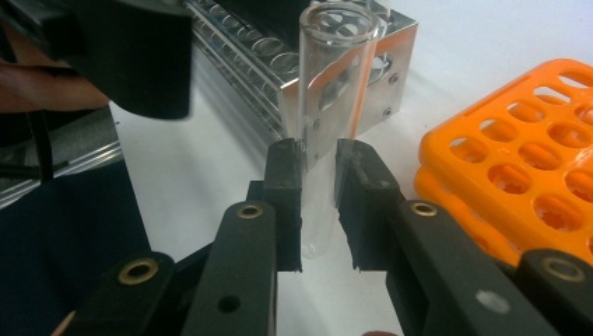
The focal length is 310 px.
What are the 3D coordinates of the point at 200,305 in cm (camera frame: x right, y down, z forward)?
(-1.5, 2.2, 4.7)

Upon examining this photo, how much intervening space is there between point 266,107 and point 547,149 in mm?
155

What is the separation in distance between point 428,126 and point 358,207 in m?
0.177

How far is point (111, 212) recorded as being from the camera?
11.15 inches

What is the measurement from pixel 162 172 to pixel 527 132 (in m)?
0.235

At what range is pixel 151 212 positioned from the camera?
0.211 metres

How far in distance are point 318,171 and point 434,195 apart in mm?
108

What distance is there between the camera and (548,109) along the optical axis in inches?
6.39

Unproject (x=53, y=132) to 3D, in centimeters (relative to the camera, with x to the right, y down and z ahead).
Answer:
(-101.4, -14.8, 126.3)

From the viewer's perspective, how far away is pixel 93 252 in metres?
0.258

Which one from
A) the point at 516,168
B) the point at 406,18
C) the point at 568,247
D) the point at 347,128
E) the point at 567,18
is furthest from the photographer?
the point at 567,18

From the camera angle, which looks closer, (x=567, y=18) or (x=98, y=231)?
(x=98, y=231)

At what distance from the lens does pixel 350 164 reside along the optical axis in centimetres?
8.7

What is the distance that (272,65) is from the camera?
176 millimetres

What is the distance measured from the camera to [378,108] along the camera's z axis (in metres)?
0.225

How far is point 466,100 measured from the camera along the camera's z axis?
242 mm

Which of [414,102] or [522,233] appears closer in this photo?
[522,233]

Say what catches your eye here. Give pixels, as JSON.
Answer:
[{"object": "clear glass test tube", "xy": [336, 84]}]
